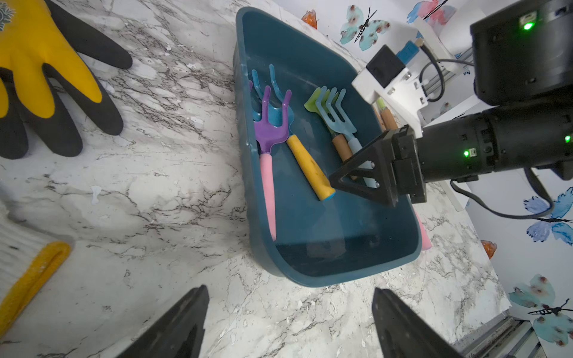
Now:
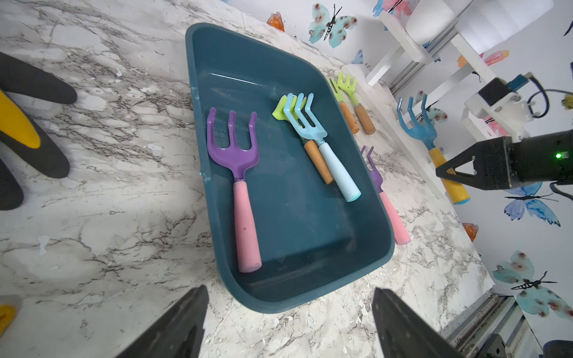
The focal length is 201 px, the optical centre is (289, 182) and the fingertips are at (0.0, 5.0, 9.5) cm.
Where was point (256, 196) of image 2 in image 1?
[281, 179]
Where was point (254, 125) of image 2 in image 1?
[287, 104]
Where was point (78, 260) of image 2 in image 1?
[125, 213]
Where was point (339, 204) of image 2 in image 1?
[364, 201]
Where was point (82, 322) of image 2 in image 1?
[126, 271]
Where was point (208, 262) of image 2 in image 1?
[240, 235]
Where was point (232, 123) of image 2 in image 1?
[266, 99]
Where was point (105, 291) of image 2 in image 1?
[147, 246]
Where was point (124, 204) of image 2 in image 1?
[167, 168]
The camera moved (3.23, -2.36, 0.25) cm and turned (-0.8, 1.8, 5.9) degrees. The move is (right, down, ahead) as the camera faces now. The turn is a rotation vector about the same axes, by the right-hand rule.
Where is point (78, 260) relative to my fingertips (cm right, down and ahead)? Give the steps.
Same point in image 1: (125, 213)
Lens distortion: small
With the camera's turn undone = (125, 213) rotated by (0.8, -1.8, -5.9) degrees = (119, 228)
Parallax in x = 119 - 78 = 41 px
Pixels from centre = 119 - 289 = -170 px
Depth = (focal length * move right - pixels from centre * move ahead) / parallax = (201 * 3.23 - (-170) * 0.25) / 41 = (649.23 - (-42.5)) / 41 = 691.73 / 41 = 16.9 cm
Right of the camera ≈ -17.8 cm
Down from the camera ≈ 6.1 cm
Offset = (right, down, depth) - fingertips = (-17.8, 6.1, 16.9) - (0.0, 5.0, 9.5) = (-17.8, 1.1, 7.4) cm
Between the fingers? no
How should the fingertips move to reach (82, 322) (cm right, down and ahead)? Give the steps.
Same point in image 1: (126, 271)
Lens distortion: small
With the camera's turn undone = (126, 271) rotated by (0.8, -1.8, -5.9) degrees = (127, 287)
Parallax in x = 127 - 82 = 45 px
Pixels from centre = 127 - 289 = -162 px
Depth = (focal length * move right - pixels from centre * move ahead) / parallax = (201 * 3.23 - (-162) * 0.25) / 45 = (649.23 - (-40.5)) / 45 = 689.73 / 45 = 15.3 cm
Right of the camera ≈ -15.9 cm
Down from the camera ≈ 10.0 cm
Offset = (right, down, depth) - fingertips = (-15.9, 10.0, 15.3) - (0.0, 5.0, 9.5) = (-15.9, 5.0, 5.8) cm
Between the fingers? no
